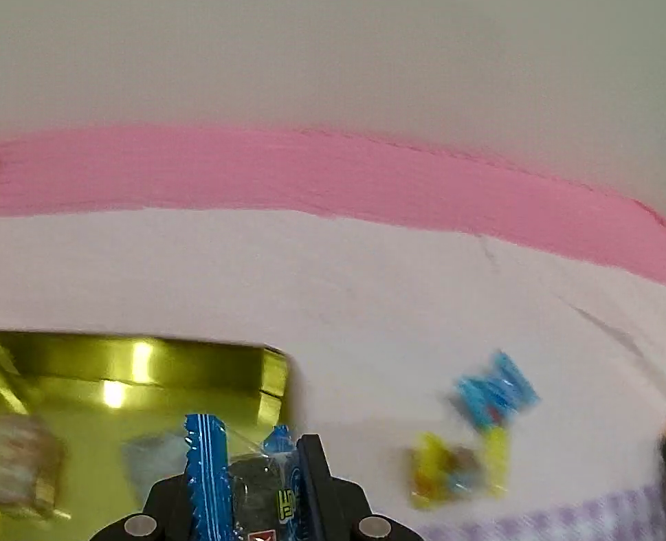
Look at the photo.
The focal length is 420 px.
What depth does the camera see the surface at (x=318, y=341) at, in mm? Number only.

262

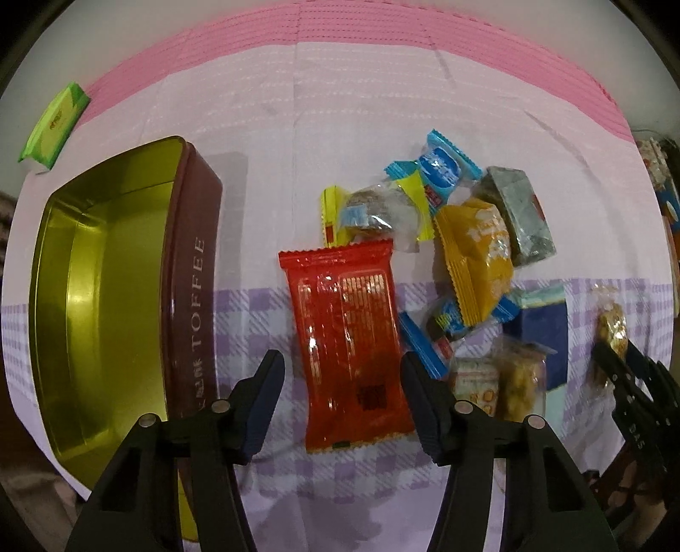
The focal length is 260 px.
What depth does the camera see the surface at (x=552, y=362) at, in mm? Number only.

128

